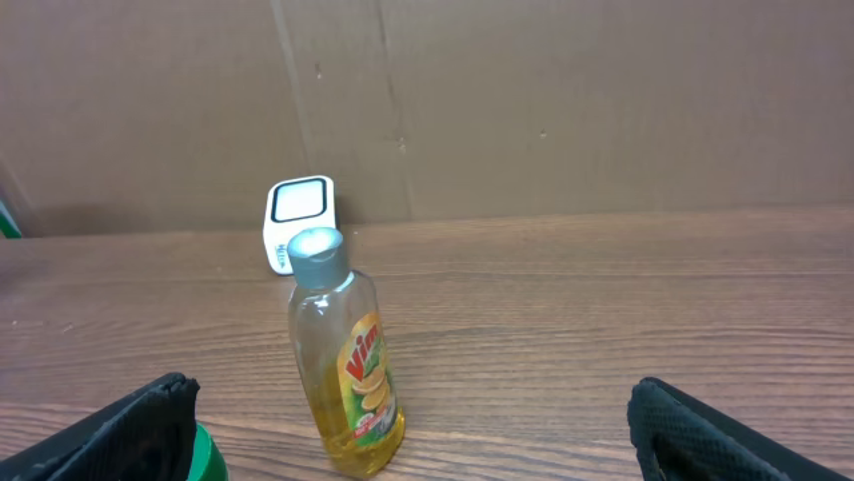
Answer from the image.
Input: if the hand moves 3 in straight ahead, does it still fall short of the bottle @ column 336, row 329
Output: Yes.
Input: Sighting down the gripper, is the bottle @ column 336, row 329 within 2 in of that line?
Output: No.
